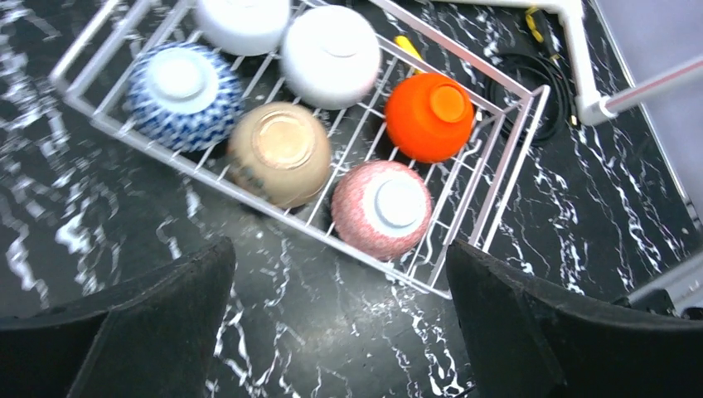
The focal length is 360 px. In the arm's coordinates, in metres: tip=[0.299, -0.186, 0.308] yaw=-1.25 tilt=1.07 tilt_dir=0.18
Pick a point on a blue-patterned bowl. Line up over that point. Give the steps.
Blue-patterned bowl: at (184, 107)
Spot straight below the gripper: (281, 258)
Gap right in the picture ≈ -0.104 m
Gap up in the picture ≈ 0.139 m
Picture right, in the arm's axes = (cos(yaw), sin(yaw)) = (cos(-1.25), sin(-1.25)) = (0.315, -0.949)
Picture up, in the arm's axes = (-sin(yaw), cos(yaw)) = (0.949, 0.315)
Move = gap right × picture right + gap up × picture up = -0.104 × (0.315, -0.949) + 0.139 × (0.949, 0.315) = (0.099, 0.142) m
New position = tip + move = (0.299, -0.186) + (0.099, 0.142) = (0.398, -0.044) m
Distance to move = √(0.099² + 0.142²) = 0.173 m
Lined up already (within 0.02 m)? 0.173 ≥ 0.02, so no
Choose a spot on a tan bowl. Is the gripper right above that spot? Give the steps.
Tan bowl: at (279, 151)
Spot straight below the gripper: (281, 258)
Gap right in the picture ≈ -0.013 m
Gap up in the picture ≈ 0.097 m
Picture right, in the arm's axes = (cos(yaw), sin(yaw)) = (cos(-1.25), sin(-1.25)) = (0.315, -0.949)
Picture up, in the arm's axes = (-sin(yaw), cos(yaw)) = (0.949, 0.315)
Move = gap right × picture right + gap up × picture up = -0.013 × (0.315, -0.949) + 0.097 × (0.949, 0.315) = (0.088, 0.043) m
New position = tip + move = (0.299, -0.186) + (0.088, 0.043) = (0.387, -0.143) m
Distance to move = √(0.088² + 0.043²) = 0.098 m
Lined up (within 0.02 m)? 0.098 ≥ 0.02, so no
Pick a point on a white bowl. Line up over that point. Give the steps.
White bowl: at (330, 49)
Spot straight below the gripper: (281, 258)
Gap right in the picture ≈ 0.034 m
Gap up in the picture ≈ 0.209 m
Picture right, in the arm's axes = (cos(yaw), sin(yaw)) = (cos(-1.25), sin(-1.25)) = (0.315, -0.949)
Picture up, in the arm's axes = (-sin(yaw), cos(yaw)) = (0.949, 0.315)
Move = gap right × picture right + gap up × picture up = 0.034 × (0.315, -0.949) + 0.209 × (0.949, 0.315) = (0.209, 0.034) m
New position = tip + move = (0.299, -0.186) + (0.209, 0.034) = (0.508, -0.152) m
Distance to move = √(0.209² + 0.034²) = 0.212 m
Lined up already (within 0.02 m)? 0.212 ≥ 0.02, so no
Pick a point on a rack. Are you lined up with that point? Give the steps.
Rack: at (467, 195)
Spot straight below the gripper: (281, 258)
Gap right in the picture ≈ 0.230 m
Gap up in the picture ≈ 0.081 m
Picture right, in the arm's axes = (cos(yaw), sin(yaw)) = (cos(-1.25), sin(-1.25)) = (0.315, -0.949)
Picture up, in the arm's axes = (-sin(yaw), cos(yaw)) = (0.949, 0.315)
Move = gap right × picture right + gap up × picture up = 0.230 × (0.315, -0.949) + 0.081 × (0.949, 0.315) = (0.149, -0.193) m
New position = tip + move = (0.299, -0.186) + (0.149, -0.193) = (0.448, -0.379) m
Distance to move = √(0.149² + (-0.193)²) = 0.244 m
Lined up (within 0.02 m)? 0.244 ≥ 0.02, so no
